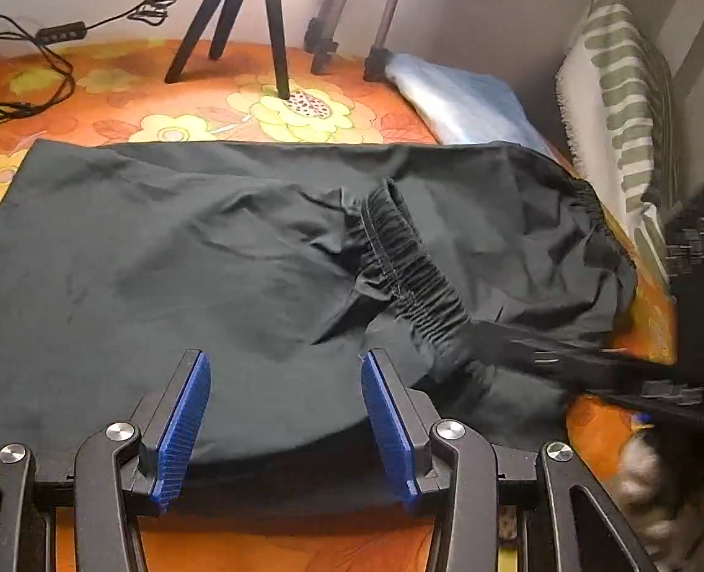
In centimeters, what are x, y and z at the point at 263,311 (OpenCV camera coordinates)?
(-4.8, 1.4, 20.5)

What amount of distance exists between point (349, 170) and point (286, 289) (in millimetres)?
139

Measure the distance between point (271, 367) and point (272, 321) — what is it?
0.090ft

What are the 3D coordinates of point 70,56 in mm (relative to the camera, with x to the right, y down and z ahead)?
(-310, -262, 284)

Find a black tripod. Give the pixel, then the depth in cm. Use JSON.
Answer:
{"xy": [273, 2], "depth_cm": 27.6}

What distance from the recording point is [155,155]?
240mm

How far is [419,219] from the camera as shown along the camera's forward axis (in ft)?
0.981

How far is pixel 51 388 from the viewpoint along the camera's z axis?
13.2cm

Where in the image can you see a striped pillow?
(611, 95)

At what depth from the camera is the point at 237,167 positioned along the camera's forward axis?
26.4 centimetres

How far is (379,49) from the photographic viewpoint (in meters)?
0.427

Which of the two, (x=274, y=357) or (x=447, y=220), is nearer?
(x=274, y=357)

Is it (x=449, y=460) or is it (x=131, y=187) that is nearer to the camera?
(x=449, y=460)

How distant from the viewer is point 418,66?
455mm

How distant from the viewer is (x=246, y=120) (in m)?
0.309

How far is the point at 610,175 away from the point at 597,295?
0.456 m

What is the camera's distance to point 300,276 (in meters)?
0.225

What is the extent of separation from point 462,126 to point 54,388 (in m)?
0.452

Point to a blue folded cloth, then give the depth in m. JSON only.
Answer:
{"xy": [462, 108], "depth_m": 0.435}

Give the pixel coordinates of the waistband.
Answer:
(409, 268)

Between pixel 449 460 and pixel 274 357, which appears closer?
pixel 449 460
